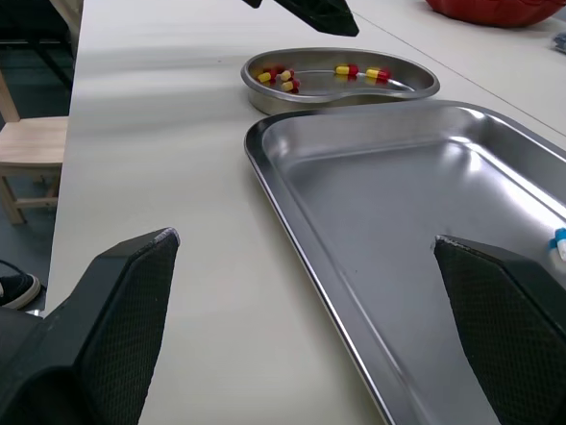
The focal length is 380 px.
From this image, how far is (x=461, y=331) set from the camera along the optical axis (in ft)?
0.287

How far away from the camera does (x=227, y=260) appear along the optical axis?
187 mm

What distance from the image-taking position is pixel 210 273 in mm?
180

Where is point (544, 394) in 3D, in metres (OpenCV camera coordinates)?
(0.044, 0.031, 0.061)

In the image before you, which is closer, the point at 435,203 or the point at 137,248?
the point at 137,248

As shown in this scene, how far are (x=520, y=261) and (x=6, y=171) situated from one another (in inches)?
49.46

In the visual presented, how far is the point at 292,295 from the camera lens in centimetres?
17.3

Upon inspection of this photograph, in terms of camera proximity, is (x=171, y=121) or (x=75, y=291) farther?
(x=171, y=121)

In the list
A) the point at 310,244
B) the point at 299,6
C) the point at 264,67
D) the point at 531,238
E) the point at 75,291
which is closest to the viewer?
the point at 75,291

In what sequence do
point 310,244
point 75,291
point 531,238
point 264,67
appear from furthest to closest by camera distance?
point 264,67 > point 531,238 > point 310,244 > point 75,291

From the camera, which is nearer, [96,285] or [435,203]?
[96,285]

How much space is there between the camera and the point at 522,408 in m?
0.066

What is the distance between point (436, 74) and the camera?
16.15 inches

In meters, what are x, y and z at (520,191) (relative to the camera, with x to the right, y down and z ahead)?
(0.165, -0.014, 0.257)

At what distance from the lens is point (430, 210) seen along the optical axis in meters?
0.234

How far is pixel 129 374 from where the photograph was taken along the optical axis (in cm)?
6.6

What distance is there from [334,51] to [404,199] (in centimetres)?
21.2

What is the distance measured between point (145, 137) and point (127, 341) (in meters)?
0.229

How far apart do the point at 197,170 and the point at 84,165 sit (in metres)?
0.075

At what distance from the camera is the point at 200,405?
0.435 ft

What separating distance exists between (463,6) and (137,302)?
68.1 centimetres

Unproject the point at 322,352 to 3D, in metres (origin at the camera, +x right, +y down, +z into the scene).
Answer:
(0.016, 0.059, 0.153)

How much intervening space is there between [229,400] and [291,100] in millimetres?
216
